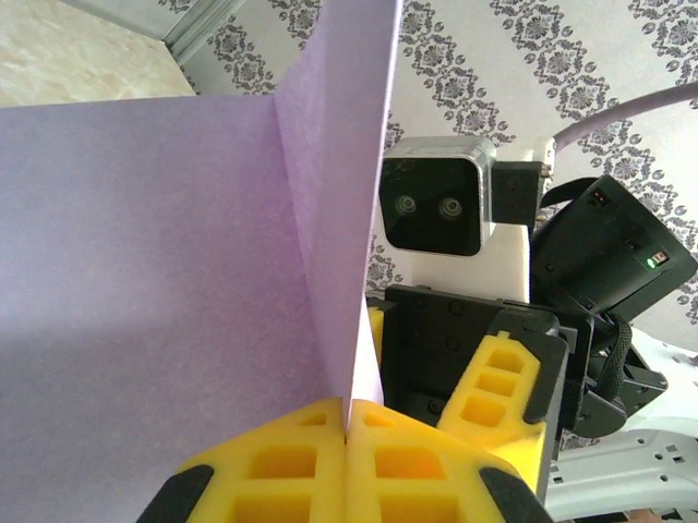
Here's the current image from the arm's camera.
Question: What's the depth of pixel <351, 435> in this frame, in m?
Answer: Around 0.074 metres.

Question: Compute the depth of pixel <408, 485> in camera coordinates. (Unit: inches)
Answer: Around 2.4 inches.

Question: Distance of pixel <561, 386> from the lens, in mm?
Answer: Around 130 millimetres.

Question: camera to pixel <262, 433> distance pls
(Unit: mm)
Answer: Around 75 millimetres.

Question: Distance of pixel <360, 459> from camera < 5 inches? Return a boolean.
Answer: True

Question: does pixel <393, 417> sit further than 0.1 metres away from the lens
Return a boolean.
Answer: False

